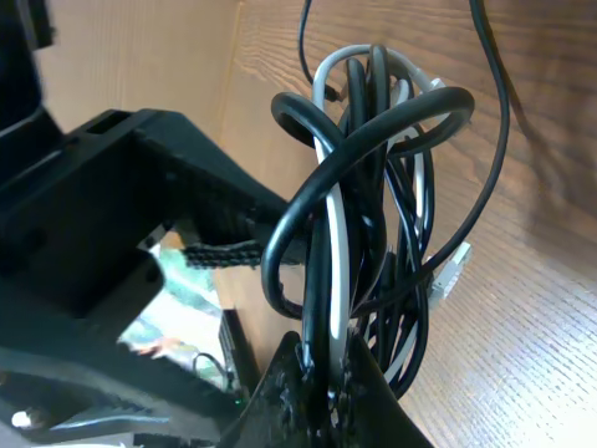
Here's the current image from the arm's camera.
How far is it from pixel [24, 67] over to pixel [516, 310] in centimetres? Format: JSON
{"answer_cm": 23.0}
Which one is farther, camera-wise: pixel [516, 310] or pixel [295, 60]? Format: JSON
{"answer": "pixel [295, 60]"}
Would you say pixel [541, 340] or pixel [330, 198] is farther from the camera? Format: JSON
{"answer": "pixel [541, 340]"}
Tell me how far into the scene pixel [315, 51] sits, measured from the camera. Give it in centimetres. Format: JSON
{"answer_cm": 47.0}
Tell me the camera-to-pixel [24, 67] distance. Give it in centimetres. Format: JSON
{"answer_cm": 11.3}
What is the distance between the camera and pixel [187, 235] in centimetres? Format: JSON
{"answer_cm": 16.8}
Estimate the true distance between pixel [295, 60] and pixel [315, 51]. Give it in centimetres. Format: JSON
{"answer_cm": 6.5}
